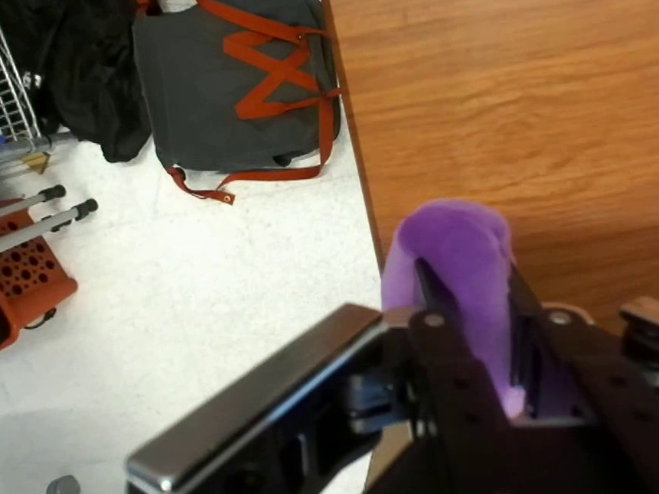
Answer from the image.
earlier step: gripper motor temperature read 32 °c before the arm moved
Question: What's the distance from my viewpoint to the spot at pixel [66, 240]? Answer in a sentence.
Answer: It's roughly 129.6 cm from the lens.

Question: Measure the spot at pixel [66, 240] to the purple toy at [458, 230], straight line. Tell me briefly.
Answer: Somewhere around 129.2 cm.

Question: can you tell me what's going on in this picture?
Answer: a gripper is holding something soft and purple at the edge of a wooden surface, with a bag and some other things on the pale floor beside it.

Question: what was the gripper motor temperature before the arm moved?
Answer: 32 °c

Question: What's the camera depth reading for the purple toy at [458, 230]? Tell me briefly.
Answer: Roughly 16.1 cm from the viewpoint.

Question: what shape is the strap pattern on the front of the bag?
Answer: a zigzag

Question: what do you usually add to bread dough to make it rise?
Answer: yeast

